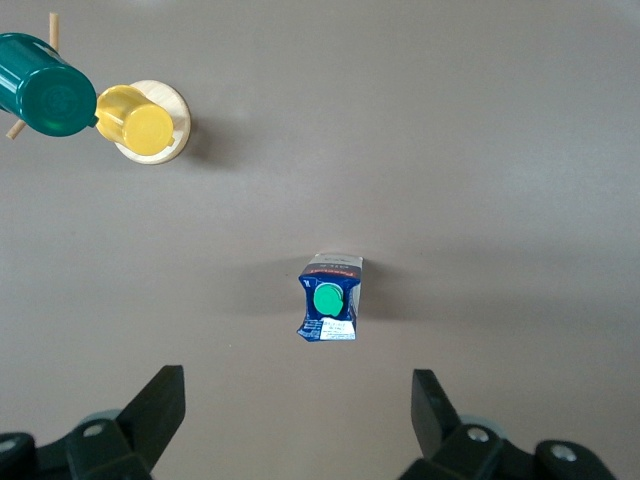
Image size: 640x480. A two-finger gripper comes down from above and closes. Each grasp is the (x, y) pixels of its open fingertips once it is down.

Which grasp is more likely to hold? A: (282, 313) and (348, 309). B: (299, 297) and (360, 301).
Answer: B

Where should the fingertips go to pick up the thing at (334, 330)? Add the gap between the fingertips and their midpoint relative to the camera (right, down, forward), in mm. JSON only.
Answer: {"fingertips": [[298, 303], [364, 304]], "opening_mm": 77, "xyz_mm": [10, 69, 449]}

